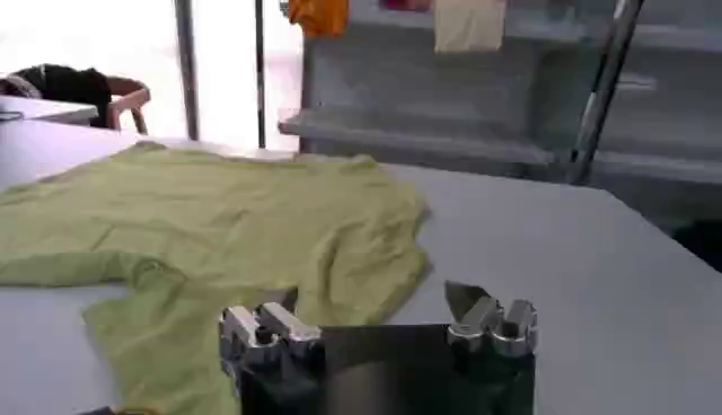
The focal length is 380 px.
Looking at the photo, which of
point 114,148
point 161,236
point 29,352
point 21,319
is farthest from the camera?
point 114,148

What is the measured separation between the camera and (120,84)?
1803mm

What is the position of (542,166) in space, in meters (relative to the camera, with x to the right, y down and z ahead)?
(0.615, -0.169, 1.295)

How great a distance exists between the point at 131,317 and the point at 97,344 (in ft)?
0.090

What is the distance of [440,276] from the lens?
36.8 cm

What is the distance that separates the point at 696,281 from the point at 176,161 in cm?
72.5

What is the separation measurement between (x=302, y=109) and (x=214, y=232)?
1153mm

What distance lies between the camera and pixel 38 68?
5.469ft

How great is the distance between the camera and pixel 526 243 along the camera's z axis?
0.452 metres

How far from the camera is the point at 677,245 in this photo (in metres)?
0.484

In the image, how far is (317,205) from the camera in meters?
0.497

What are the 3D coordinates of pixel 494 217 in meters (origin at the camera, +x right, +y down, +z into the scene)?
(0.179, 0.003, 0.517)

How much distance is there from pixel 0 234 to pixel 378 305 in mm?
381

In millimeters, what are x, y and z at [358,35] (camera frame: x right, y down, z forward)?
(-28, -700, 1455)

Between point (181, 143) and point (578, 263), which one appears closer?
point (578, 263)

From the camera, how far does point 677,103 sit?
1384mm

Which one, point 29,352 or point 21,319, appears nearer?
point 29,352

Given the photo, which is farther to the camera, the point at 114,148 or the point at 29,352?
the point at 114,148

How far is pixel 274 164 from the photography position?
0.636 metres

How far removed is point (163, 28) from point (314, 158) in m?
1.661

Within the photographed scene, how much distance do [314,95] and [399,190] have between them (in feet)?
3.726

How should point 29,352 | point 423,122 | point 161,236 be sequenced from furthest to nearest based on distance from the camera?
point 423,122 → point 161,236 → point 29,352

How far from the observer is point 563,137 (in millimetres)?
1336
